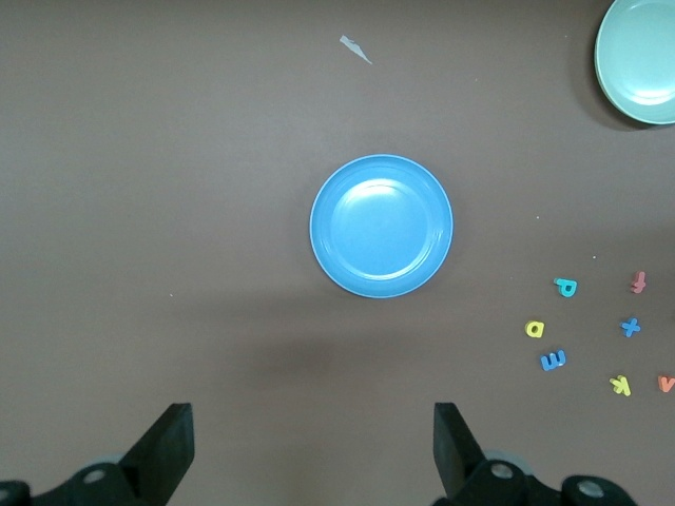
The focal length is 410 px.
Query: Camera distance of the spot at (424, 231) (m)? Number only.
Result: 0.579
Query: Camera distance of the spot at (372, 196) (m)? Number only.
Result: 0.571
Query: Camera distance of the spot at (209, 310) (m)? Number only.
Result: 0.588
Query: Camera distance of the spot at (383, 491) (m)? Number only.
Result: 0.635
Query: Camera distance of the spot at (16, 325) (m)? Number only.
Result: 0.578
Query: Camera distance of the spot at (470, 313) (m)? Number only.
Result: 0.606
